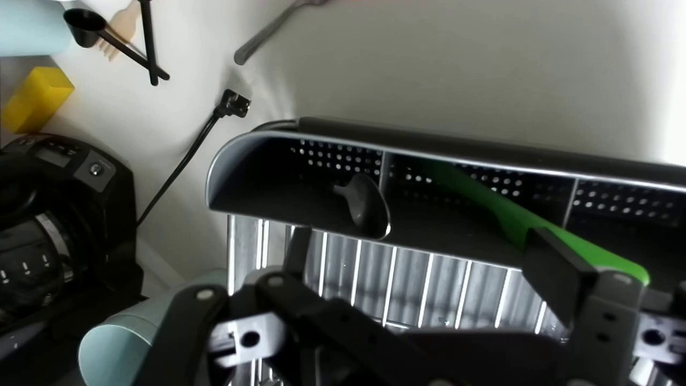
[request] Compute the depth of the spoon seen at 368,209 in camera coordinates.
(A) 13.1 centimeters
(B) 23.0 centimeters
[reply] B
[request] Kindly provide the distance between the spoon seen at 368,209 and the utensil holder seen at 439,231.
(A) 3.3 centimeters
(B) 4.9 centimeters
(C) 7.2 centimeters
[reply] B
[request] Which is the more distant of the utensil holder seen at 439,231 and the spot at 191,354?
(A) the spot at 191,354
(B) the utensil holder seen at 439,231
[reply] B
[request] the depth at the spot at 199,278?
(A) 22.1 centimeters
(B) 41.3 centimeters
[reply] B
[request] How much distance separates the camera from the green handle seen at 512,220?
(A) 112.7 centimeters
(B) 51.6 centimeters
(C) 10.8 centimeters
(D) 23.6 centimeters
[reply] D
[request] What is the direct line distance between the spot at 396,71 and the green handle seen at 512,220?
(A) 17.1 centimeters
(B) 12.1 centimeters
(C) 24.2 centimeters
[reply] A
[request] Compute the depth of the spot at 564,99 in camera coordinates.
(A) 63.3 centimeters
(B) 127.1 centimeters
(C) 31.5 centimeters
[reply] C
